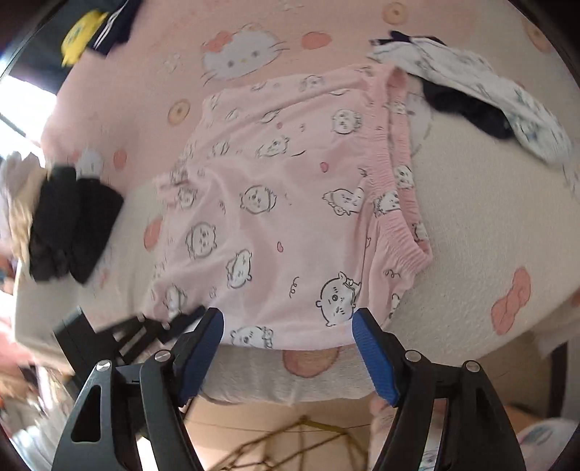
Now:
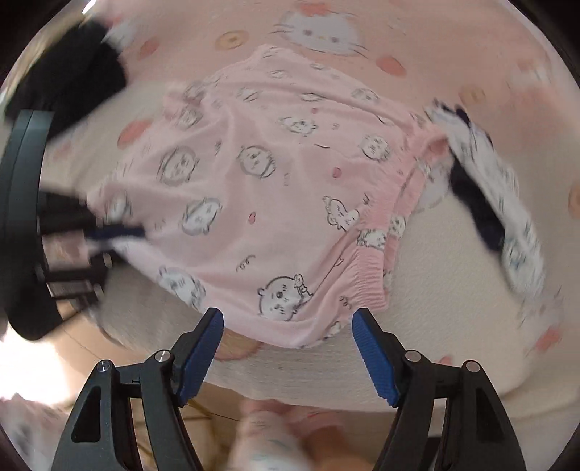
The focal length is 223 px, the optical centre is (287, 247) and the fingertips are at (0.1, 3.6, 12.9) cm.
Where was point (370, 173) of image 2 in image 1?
[353, 147]
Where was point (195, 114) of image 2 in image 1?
[190, 191]
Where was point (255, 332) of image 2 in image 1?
[328, 340]
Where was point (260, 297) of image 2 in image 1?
[320, 309]
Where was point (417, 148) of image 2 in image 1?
[380, 95]
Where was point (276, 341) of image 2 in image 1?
[349, 339]
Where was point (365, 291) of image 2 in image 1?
[402, 255]
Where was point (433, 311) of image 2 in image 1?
[481, 234]
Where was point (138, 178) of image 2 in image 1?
[177, 267]
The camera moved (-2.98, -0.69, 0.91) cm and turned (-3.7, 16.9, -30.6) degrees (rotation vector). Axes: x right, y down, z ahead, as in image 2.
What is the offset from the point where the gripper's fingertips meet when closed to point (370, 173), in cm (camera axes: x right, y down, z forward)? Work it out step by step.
Match in image 1: (353, 147)
Lens distortion: too large to triangulate
Depth ≈ 20.4 cm
Right of the camera ≈ 8.4 cm
Down from the camera ≈ -7.4 cm
From the fingertips = (right, down, depth) - fingertips = (8.4, -7.4, 20.4) - (0.1, 3.6, 12.9) = (8.3, -11.0, 7.5) cm
Would closing now pinch that exact spot? no
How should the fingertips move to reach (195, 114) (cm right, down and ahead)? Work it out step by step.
Match in image 1: (190, 191)
Lens distortion: too large to triangulate
Depth ≈ 21.6 cm
Right of the camera ≈ -11.1 cm
Down from the camera ≈ -15.9 cm
From the fingertips = (right, down, depth) - fingertips = (-11.1, -15.9, 21.6) - (0.1, 3.6, 12.9) = (-11.2, -19.5, 8.7) cm
Would closing now pinch that exact spot? no
